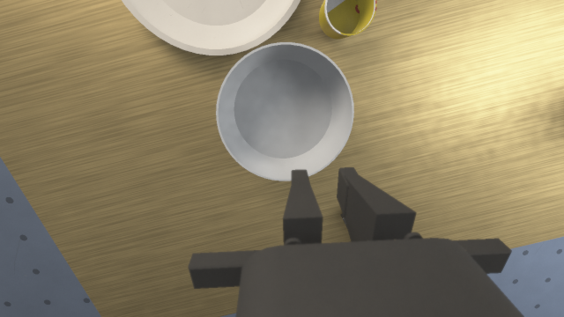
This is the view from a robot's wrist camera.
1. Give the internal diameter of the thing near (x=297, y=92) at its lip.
11 cm
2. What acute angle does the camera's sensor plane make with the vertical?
72°
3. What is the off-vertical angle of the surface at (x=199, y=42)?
57°
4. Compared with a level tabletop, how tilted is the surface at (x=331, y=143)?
74°
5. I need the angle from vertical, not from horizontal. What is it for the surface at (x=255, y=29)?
64°
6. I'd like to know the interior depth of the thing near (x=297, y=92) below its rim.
3 cm
